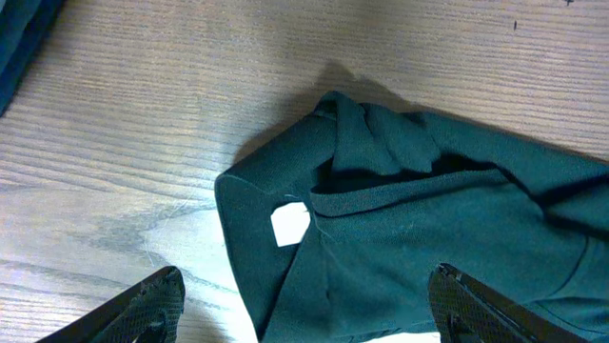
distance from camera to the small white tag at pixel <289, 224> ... 23.2 centimeters
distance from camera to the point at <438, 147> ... 21.8 centimeters
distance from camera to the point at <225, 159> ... 22.5 centimeters
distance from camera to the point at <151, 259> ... 23.8 centimeters
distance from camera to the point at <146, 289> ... 7.6 centimeters
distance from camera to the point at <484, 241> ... 22.5 centimeters
